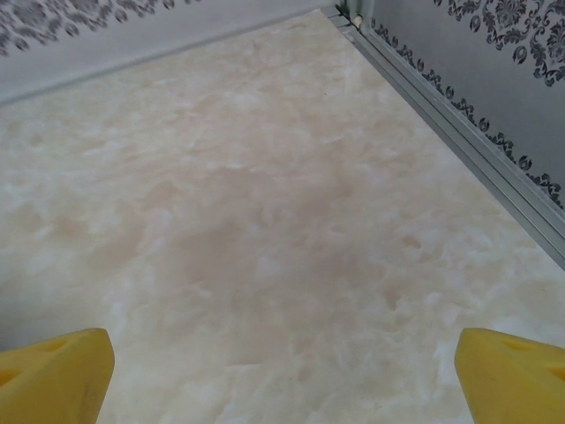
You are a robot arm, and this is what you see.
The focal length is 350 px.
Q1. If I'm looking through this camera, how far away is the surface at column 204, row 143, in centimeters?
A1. Looks like 34.0 centimeters.

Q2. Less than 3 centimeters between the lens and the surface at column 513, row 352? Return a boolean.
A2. False

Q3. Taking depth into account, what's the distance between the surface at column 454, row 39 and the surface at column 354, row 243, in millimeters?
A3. Roughly 257 millimeters in a straight line.

